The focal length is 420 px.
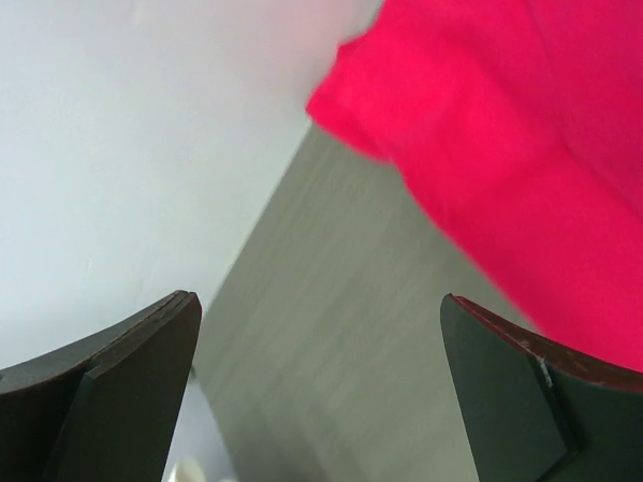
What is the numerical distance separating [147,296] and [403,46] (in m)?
0.396

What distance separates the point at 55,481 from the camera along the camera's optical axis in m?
0.071

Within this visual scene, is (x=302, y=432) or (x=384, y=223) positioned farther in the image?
(x=302, y=432)

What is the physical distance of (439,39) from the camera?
0.329 meters

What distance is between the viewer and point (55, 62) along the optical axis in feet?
0.936

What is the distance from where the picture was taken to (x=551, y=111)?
10.43 inches

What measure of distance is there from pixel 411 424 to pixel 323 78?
324 millimetres

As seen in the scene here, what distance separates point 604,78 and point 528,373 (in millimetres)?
231

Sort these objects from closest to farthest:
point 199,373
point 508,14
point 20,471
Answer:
point 20,471
point 508,14
point 199,373

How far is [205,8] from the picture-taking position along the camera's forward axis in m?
0.310

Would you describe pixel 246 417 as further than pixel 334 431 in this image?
Yes

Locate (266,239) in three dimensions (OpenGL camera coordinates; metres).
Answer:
(-0.064, 0.001, -0.501)

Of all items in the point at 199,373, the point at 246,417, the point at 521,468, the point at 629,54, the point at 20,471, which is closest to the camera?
the point at 20,471

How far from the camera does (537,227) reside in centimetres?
27.3

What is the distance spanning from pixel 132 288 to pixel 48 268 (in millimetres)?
97

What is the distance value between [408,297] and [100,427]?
0.953ft

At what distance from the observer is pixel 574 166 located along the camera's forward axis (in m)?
0.255

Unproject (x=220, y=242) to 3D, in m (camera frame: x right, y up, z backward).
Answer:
(-0.121, -0.002, -0.510)

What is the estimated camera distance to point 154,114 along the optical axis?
0.348 meters

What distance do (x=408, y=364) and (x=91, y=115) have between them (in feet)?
1.043

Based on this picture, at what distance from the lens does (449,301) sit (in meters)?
0.141

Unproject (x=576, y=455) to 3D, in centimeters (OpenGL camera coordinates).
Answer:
(4.3, -3.6, -6.9)

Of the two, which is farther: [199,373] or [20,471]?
[199,373]
